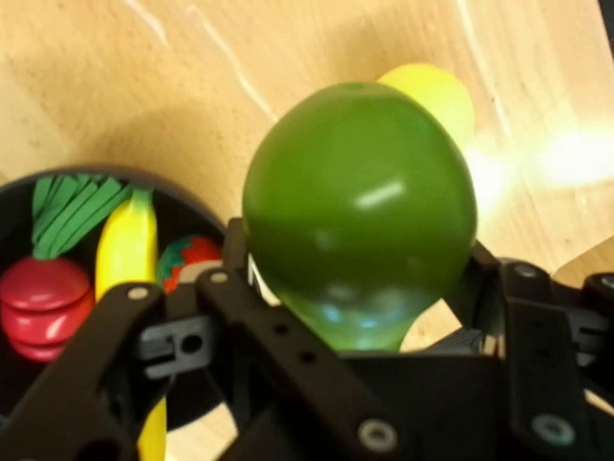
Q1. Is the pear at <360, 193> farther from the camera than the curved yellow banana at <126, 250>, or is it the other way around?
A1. The curved yellow banana

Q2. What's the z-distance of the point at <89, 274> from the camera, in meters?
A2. 0.276 meters

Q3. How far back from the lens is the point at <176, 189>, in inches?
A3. 8.7 inches

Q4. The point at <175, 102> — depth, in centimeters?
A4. 26.0 centimeters

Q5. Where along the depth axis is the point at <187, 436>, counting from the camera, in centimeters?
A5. 38.5 centimeters

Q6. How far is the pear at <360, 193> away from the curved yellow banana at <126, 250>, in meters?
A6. 0.161 meters

